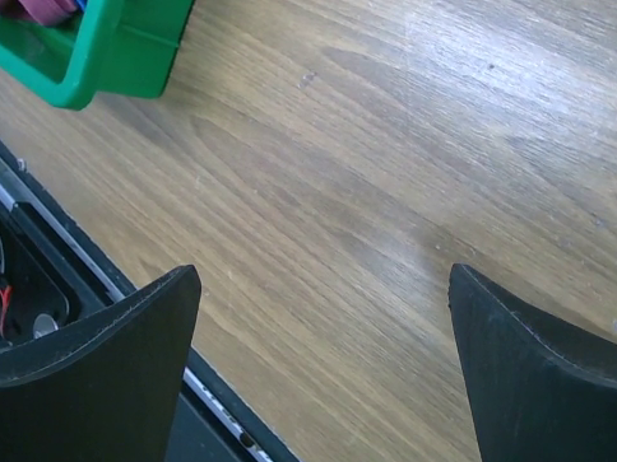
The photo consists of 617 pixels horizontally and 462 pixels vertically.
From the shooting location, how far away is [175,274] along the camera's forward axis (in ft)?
0.449

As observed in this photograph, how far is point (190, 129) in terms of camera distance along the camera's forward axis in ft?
0.949

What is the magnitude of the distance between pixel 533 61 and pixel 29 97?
35.5 centimetres

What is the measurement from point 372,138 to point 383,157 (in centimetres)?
1.0

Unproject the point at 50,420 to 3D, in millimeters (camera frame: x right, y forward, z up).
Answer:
(-38, 78, -28)

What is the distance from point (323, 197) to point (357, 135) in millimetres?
34

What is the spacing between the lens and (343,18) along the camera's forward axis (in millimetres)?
232

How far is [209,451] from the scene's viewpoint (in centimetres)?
29.3

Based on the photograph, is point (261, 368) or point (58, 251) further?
point (58, 251)

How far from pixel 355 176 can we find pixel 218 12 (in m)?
0.127

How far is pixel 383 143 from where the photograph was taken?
223 millimetres

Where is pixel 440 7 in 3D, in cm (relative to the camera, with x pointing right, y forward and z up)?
(5.6, 20.6, 9.5)

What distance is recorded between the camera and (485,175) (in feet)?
0.652

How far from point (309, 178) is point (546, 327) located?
167 millimetres

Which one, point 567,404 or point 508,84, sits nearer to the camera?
point 567,404

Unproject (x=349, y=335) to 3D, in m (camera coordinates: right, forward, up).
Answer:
(0.020, 0.237, -0.049)

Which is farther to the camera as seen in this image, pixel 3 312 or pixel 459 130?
pixel 3 312

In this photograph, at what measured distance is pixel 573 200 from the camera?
0.593 feet

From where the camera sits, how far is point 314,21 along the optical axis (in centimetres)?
24.1

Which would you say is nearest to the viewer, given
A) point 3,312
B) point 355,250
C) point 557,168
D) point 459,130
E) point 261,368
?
point 557,168

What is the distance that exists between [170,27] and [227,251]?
0.421 feet

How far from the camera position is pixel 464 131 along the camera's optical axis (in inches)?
7.96

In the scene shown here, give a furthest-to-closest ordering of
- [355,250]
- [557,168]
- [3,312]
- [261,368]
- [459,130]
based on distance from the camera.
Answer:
[3,312] → [261,368] → [355,250] → [459,130] → [557,168]
